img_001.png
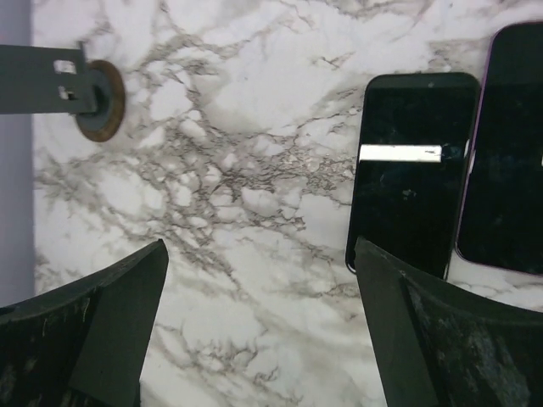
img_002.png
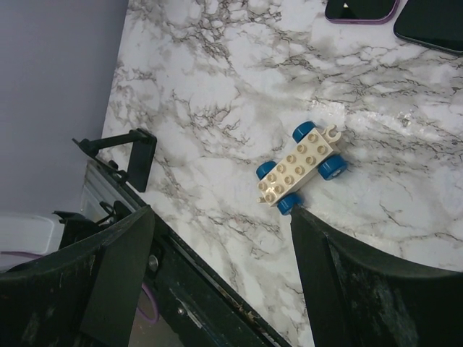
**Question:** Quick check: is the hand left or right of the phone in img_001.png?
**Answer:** left

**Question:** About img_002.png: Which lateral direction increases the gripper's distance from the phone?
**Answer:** left

